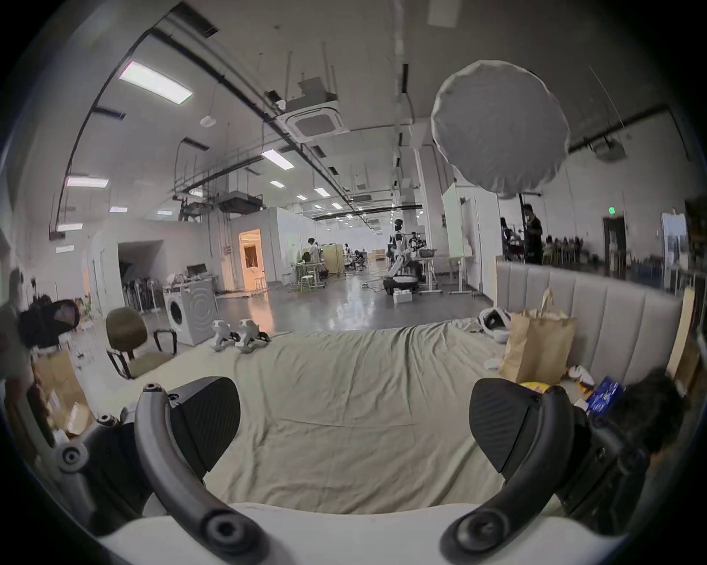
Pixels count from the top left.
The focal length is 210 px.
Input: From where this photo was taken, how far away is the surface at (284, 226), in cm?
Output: 724.3 centimeters.
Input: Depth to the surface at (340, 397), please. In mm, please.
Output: 650 millimeters.
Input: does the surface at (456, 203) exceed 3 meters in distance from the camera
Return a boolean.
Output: True
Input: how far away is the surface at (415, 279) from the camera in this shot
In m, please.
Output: 4.164 meters.
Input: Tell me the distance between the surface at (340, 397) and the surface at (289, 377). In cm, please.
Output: 25.8 centimeters.
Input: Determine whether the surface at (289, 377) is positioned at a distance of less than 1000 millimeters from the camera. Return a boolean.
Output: True
